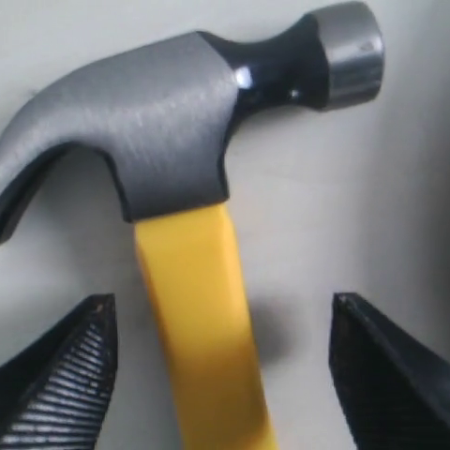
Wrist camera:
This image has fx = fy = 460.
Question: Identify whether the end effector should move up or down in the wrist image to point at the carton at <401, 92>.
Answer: Not found.

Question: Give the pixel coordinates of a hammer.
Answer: <168, 131>

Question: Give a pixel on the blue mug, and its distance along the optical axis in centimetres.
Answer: Can't see any blue mug.

